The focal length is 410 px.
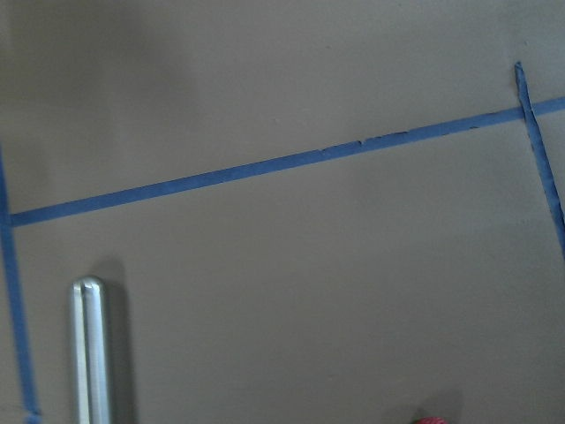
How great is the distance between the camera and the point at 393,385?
0.293 metres

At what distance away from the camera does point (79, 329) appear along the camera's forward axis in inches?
10.93

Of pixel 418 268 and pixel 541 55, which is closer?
pixel 418 268

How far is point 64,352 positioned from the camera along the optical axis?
0.939ft

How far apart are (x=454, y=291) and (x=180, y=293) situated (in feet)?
0.654

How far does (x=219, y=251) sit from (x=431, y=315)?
0.161 metres

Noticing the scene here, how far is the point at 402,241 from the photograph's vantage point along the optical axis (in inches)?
11.99

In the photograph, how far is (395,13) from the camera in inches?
12.71

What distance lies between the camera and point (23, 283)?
0.952 ft

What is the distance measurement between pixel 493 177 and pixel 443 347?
13.3cm

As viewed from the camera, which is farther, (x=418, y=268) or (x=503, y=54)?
(x=503, y=54)

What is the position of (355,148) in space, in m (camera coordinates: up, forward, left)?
(0.050, 0.310, -0.055)

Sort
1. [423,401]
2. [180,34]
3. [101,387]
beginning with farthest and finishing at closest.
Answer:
[180,34] > [423,401] > [101,387]

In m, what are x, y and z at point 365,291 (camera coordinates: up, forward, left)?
(-0.056, 0.300, -0.060)

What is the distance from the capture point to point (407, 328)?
298 millimetres

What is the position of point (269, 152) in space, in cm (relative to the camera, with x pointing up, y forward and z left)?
(4.6, 30.7, 1.0)

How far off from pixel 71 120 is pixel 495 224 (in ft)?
1.069

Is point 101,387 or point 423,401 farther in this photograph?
point 423,401

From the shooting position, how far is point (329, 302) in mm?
298

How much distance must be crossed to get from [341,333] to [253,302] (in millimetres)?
67

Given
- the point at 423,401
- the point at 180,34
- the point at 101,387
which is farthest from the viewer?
the point at 180,34

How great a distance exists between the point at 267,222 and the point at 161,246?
7.8 centimetres

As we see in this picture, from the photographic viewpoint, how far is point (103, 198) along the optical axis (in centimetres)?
29.8
